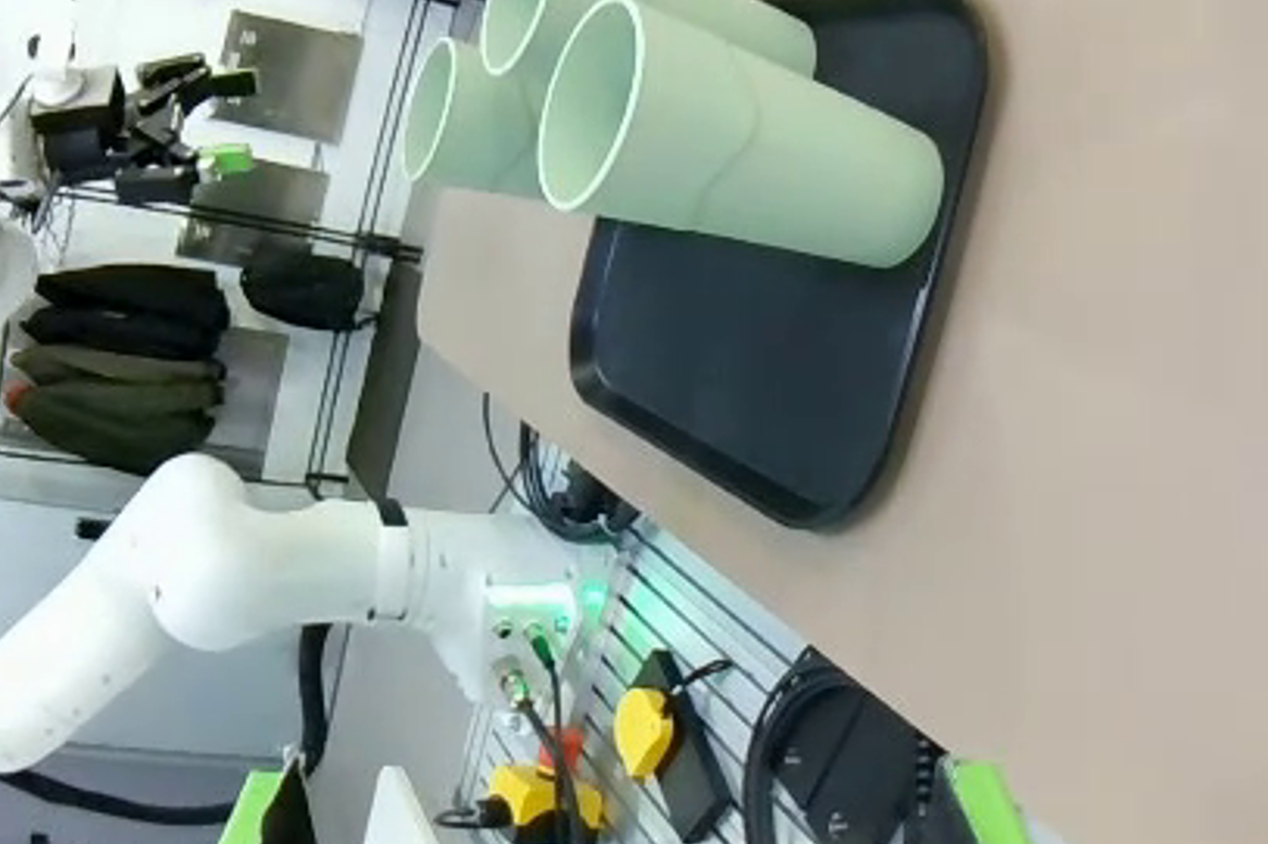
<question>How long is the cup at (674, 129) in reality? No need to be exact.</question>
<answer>0.17 meters</answer>
